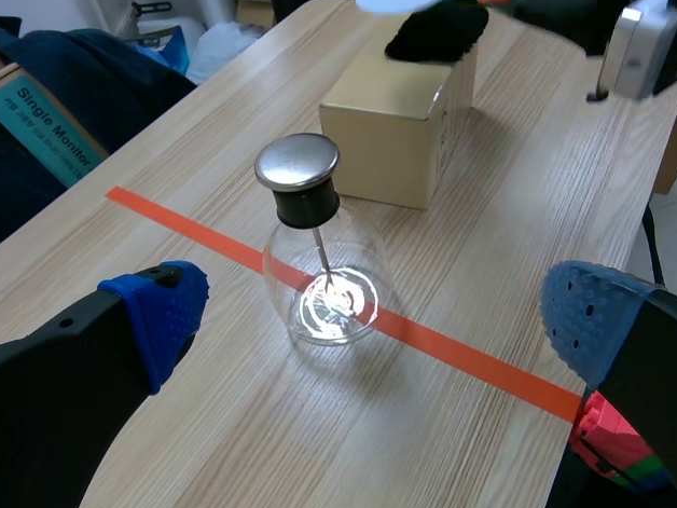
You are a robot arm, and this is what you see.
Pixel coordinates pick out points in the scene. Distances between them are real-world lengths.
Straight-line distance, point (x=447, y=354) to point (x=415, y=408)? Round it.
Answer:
5 cm.
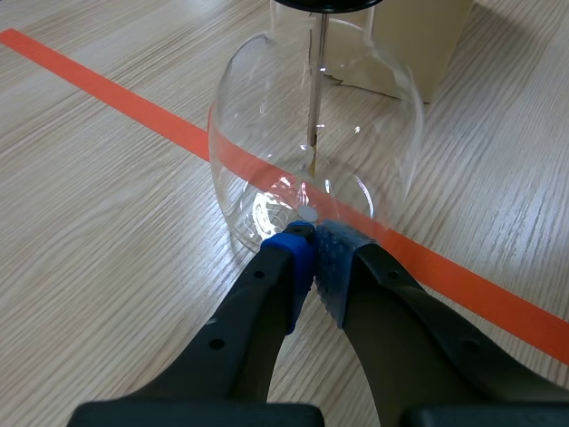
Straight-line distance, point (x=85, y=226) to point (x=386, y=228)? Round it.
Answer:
17 cm.
